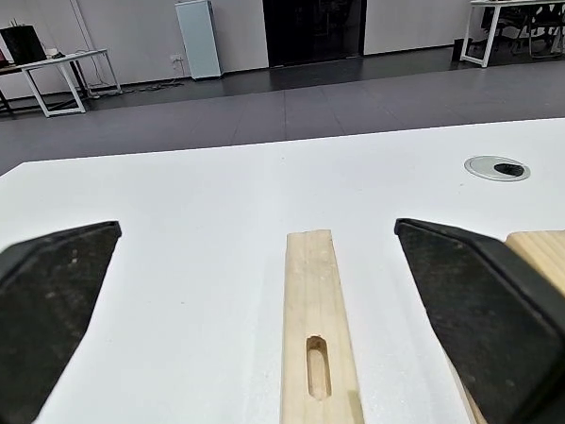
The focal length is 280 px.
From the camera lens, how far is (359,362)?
0.166 meters

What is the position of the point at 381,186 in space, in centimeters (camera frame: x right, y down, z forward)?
(12.0, -3.1, 34.9)

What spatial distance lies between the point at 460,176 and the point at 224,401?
0.347m

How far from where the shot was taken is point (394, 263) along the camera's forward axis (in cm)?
23.3

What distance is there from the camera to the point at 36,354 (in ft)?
0.195

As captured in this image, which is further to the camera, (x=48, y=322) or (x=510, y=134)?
(x=510, y=134)

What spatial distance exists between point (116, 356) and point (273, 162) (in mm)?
322

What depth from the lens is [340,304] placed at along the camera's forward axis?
0.605 ft

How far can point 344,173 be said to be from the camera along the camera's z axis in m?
0.388

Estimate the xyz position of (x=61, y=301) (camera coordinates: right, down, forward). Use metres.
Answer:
(-0.054, 0.022, 0.068)

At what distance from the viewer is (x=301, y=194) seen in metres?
0.354

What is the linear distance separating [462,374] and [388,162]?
14.27 inches

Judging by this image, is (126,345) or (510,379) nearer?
(510,379)

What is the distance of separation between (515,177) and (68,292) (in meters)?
0.418

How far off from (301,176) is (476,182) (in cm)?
20.7

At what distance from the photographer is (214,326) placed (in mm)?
199

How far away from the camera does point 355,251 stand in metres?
0.252

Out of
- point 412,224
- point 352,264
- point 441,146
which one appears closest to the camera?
point 412,224

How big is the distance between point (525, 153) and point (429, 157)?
0.117 m

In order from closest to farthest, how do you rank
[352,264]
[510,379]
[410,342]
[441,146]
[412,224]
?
1. [510,379]
2. [412,224]
3. [410,342]
4. [352,264]
5. [441,146]

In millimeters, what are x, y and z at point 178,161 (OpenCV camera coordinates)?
(-178, -86, 492)

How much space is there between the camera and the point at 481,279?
6.1 cm

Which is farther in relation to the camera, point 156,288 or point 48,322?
point 156,288
